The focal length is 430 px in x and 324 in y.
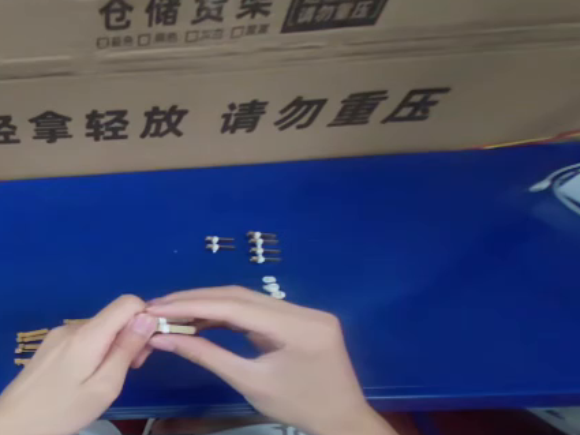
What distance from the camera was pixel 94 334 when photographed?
0.221 metres

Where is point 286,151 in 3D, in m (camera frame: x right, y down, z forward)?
(-0.009, -0.099, 0.612)

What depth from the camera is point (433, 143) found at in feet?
2.259

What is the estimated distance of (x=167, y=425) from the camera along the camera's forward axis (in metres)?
0.812

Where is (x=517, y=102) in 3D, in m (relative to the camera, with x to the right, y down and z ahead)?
(0.207, -0.140, 0.681)

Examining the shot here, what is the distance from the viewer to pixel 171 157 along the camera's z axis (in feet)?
1.824

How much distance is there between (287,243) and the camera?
481mm

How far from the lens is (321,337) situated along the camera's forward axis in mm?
247

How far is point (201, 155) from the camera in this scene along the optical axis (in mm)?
571

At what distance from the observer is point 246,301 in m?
0.252

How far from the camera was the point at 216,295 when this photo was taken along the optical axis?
0.255 meters

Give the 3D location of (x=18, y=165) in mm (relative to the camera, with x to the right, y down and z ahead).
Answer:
(-299, -102, 490)
